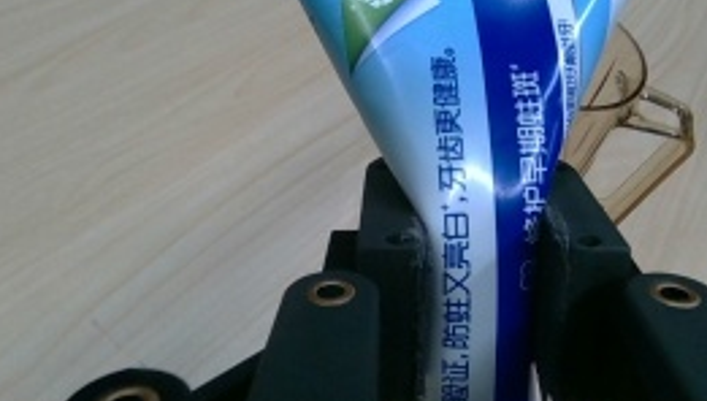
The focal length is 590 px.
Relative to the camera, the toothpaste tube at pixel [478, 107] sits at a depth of 8 centimeters.
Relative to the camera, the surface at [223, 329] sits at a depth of 24 centimeters.
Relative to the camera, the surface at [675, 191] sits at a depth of 32 centimeters.
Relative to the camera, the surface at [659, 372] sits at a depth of 6 centimeters.
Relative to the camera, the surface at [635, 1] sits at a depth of 45 centimeters.
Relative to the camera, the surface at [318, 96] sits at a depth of 33 centimeters.
